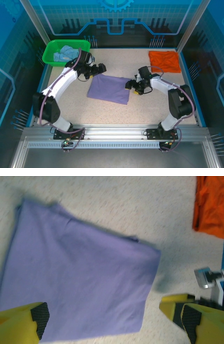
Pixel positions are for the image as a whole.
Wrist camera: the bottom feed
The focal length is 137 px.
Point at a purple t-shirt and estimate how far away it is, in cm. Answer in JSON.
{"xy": [80, 277], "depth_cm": 26.6}
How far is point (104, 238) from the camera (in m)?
0.286
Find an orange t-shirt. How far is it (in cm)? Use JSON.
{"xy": [210, 207], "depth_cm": 46.4}
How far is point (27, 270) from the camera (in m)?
0.219
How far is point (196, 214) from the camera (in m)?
0.444
